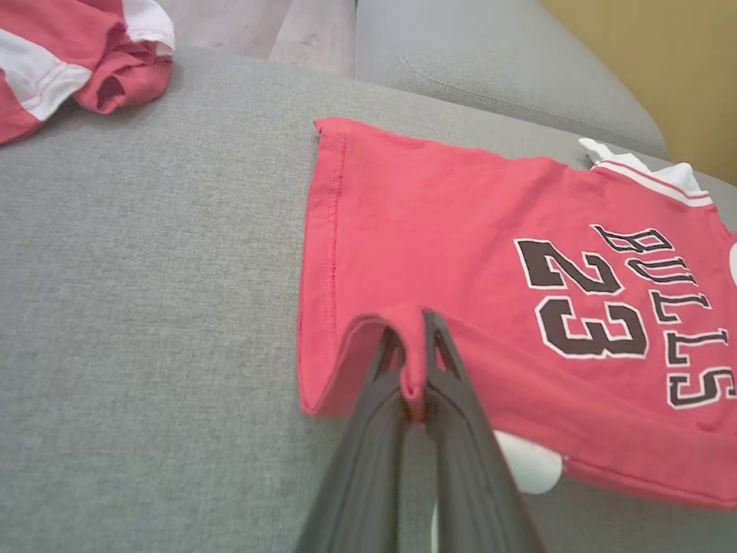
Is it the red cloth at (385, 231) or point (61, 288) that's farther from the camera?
red cloth at (385, 231)
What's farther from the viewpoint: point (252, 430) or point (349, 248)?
point (349, 248)
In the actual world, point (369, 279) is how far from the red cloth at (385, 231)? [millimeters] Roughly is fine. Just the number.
40
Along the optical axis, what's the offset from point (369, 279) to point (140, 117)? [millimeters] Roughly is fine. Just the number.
57
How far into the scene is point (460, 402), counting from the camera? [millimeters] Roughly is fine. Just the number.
72
